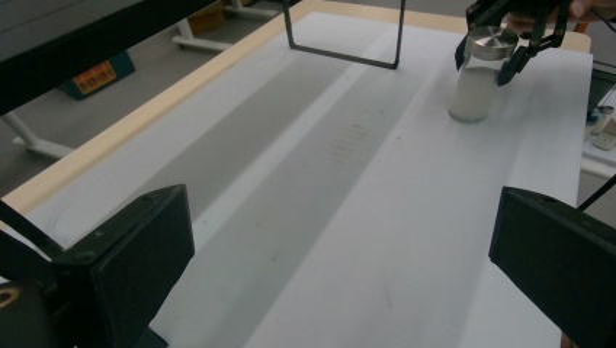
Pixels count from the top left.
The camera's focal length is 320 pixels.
For this image, determine the depth of the jar seen at [474, 87]. Use millimetres.
313

what depth is the point at [292, 206] at
Use millimetres.
282

In this image, is the point at [304, 216] over 110mm away from the camera?
yes

Tell me: the point at [371, 137] or the point at [493, 274], which is nearer the camera?
point at [493, 274]

Which is closer to the camera if you compare the point at [183, 57] and the point at [397, 54]?
point at [397, 54]

So how far away from us is the point at [218, 205] in this picture? Use millimetres.
292

Find the real distance, not the image one, between the point at [183, 57] and the jar seen at [474, 87]. Use millimetres.
1630

